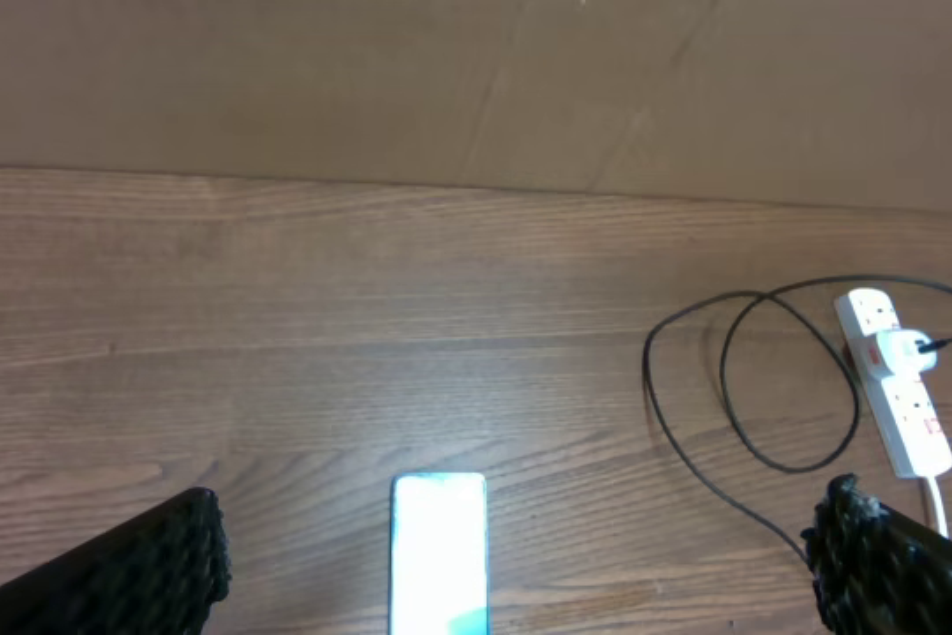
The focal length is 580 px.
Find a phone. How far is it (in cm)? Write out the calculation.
Pixel: (439, 522)
Edges: (392, 553), (487, 553)
Span in pixels = 487 − 392 = 95 px
Actual span ≈ 7.5 cm
Distance = focal length × actual span ÷ span in pixels = 580 × 7.5 ÷ 95 = 45.8 cm
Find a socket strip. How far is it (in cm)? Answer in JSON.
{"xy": [901, 406], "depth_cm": 60.5}
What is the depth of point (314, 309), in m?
0.501
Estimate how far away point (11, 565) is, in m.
0.383
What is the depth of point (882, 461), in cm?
60.5
